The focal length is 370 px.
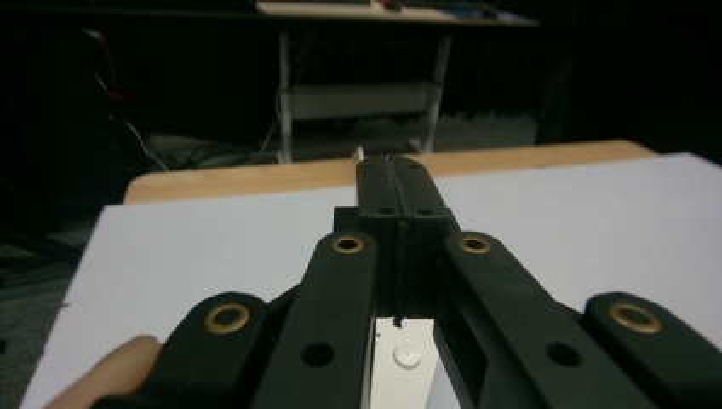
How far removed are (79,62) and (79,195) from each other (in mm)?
469

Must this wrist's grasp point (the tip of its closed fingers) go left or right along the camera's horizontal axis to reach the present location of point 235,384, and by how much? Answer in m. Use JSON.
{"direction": "left", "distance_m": 0.027}

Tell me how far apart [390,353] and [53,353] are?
0.694 ft

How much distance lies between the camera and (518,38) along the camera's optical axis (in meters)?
1.252

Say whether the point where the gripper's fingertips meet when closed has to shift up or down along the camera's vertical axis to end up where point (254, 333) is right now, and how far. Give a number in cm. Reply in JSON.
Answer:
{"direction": "down", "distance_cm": 1.8}

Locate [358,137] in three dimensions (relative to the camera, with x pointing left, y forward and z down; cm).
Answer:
(1.8, 232.7, -42.4)

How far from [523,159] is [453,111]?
93.85 inches

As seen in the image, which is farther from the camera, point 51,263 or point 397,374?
point 51,263

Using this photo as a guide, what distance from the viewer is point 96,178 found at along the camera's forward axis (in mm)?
1311

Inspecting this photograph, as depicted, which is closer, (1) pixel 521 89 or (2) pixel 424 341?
(2) pixel 424 341

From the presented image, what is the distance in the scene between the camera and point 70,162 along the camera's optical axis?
1252mm

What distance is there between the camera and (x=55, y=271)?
1209 millimetres

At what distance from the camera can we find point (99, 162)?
1292 millimetres

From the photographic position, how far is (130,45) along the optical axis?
1717 mm

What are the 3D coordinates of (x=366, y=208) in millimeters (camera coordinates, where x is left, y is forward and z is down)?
(-1, 86, 1)

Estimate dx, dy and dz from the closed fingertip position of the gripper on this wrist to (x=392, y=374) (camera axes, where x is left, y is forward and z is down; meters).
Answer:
(-0.007, 0.089, 0.090)

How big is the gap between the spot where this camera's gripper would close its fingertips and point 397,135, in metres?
2.337

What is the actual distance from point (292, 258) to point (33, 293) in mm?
1270

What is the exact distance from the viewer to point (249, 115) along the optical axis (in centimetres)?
202.5

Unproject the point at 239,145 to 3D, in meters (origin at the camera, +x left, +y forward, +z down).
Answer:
(0.694, 2.100, -0.336)

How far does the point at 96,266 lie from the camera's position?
0.966 ft

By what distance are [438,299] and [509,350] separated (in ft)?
0.109

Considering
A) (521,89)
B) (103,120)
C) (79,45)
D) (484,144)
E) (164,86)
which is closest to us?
(79,45)

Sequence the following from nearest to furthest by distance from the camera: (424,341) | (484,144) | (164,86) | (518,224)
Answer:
1. (424,341)
2. (518,224)
3. (164,86)
4. (484,144)

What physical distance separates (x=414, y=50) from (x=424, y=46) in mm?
67

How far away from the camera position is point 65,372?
0.725ft

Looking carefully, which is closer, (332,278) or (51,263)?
(332,278)
